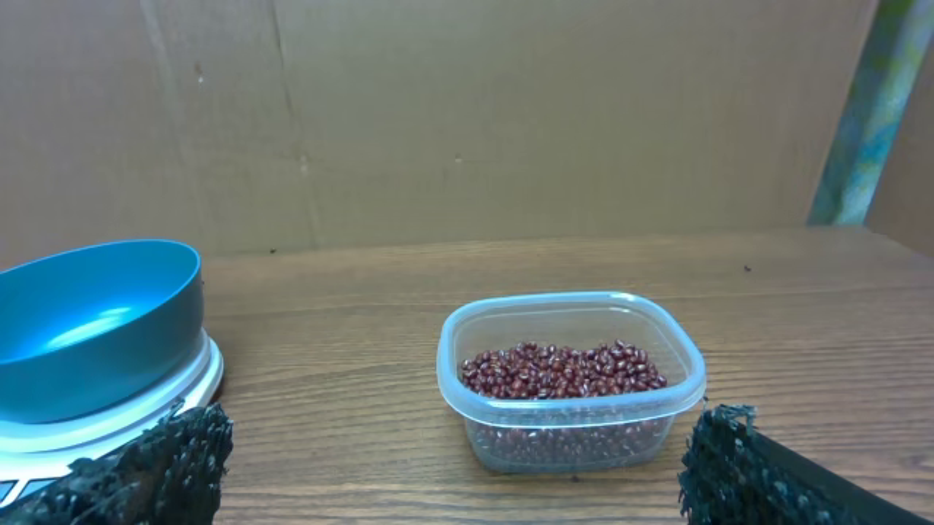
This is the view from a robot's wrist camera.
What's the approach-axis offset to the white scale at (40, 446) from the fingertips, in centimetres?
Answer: 14.4 centimetres
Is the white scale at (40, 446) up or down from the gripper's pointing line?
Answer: down
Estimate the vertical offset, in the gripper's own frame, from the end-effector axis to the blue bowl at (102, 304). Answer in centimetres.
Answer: 12.7 centimetres down
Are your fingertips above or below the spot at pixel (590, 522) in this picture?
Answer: above
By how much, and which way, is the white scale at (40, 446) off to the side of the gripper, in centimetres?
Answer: 26.4 centimetres to the left
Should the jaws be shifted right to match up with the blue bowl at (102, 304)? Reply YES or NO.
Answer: NO
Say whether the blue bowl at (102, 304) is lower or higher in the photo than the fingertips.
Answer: higher
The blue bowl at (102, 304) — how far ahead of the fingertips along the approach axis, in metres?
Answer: 0.272 metres
